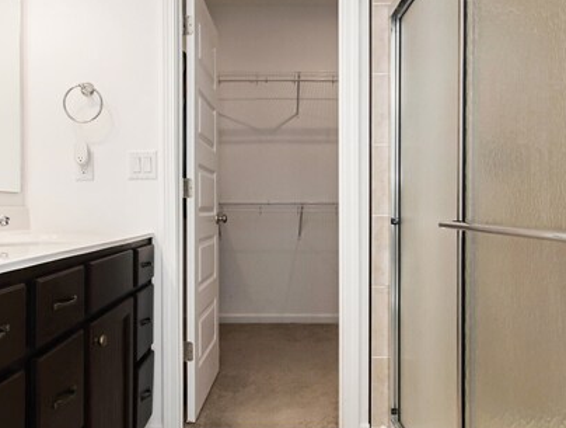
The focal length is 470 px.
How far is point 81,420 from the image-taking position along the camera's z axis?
3.80ft

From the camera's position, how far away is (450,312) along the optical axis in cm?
130

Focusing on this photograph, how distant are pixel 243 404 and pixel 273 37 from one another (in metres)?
2.88

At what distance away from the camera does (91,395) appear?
121cm

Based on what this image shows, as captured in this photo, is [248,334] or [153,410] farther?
[248,334]

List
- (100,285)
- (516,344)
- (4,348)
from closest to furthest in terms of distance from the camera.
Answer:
(4,348) → (516,344) → (100,285)

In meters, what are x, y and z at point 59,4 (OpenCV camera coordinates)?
(-0.91, -0.85, 1.86)

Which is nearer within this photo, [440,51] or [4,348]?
[4,348]

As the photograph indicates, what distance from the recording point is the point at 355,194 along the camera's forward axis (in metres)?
1.90

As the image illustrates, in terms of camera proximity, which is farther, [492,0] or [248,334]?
[248,334]

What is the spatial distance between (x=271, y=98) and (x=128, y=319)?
2735 mm

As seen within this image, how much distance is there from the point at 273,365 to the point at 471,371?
1835mm

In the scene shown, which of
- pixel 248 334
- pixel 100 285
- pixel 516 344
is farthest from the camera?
pixel 248 334

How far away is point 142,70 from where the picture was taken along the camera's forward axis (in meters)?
1.87

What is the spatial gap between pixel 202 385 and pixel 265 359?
85 cm

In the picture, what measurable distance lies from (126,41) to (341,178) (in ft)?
3.37

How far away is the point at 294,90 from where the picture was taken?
3.89 m

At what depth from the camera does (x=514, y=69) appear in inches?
38.1

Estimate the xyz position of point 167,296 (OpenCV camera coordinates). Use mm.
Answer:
(-469, 335, 1872)

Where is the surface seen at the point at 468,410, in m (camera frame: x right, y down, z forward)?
(0.45, 0.48, 1.17)

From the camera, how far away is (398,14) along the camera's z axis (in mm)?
1815

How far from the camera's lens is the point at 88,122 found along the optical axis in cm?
186

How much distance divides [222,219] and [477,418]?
1.77 metres
